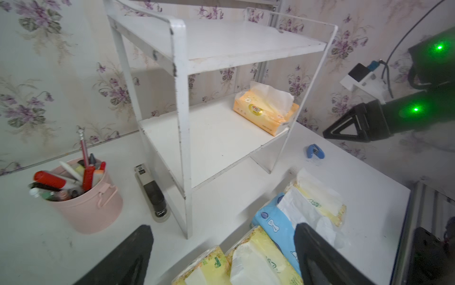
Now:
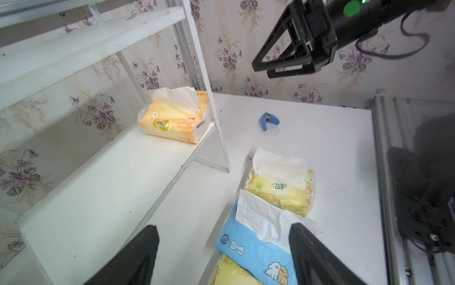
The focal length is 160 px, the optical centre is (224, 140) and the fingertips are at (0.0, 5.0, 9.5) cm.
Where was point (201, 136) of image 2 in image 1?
[279, 132]
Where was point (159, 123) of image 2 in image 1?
[254, 107]
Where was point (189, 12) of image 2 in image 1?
[327, 48]
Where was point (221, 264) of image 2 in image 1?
[256, 230]
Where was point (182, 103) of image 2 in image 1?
[275, 102]
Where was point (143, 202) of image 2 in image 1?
[230, 154]
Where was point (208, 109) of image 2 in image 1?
[293, 116]
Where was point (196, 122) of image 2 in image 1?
[282, 120]
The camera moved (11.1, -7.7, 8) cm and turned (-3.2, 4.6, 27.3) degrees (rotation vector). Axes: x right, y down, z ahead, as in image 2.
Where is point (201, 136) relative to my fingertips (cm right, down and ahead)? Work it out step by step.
Match in image 1: (279, 132)
Lens distortion: small
Without the rotation = (279, 132) rotated by (3.2, -4.6, -27.3) degrees = (254, 103)
Disparity in x = 254 - 201 = 53 px
Pixels from centre = 254 - 224 = 30 px
Depth = (focal length × move right - pixels from centre × move ahead) / disparity = (160 × 11.1 - 30 × 8) / 53 = (1776 - 240) / 53 = 1536 / 53 = 29.0 cm
Right of the camera = (x - centre x) × depth / focal length = (201 - 224) × 29.0 / 160 = -4.2 cm
Down from the camera = (y - centre y) × depth / focal length = (136 - 140) × 29.0 / 160 = -0.7 cm
Offset = (right, down, depth) - fingertips = (-4.2, -0.7, 29.0) - (0.0, 5.0, 9.5) = (-4.2, -5.7, 19.5) cm
Between the fingers? no
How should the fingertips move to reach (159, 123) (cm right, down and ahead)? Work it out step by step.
Match in image 1: (254, 107)
Lens distortion: small
Without the rotation = (254, 107) rotated by (3.2, -4.6, -27.3) degrees = (221, 91)
Disparity in x = 221 - 159 = 62 px
Pixels from centre = 221 - 224 = -3 px
Depth = (focal length × move right - pixels from centre × move ahead) / disparity = (160 × 11.1 - (-3) × 8) / 62 = (1776 - (-24)) / 62 = 1800 / 62 = 29.0 cm
Right of the camera ≈ -11.8 cm
Down from the camera ≈ -2.9 cm
Offset = (right, down, depth) - fingertips = (-11.8, -2.9, 29.0) - (0.0, 5.0, 9.5) = (-11.8, -7.9, 19.5) cm
Between the fingers? no
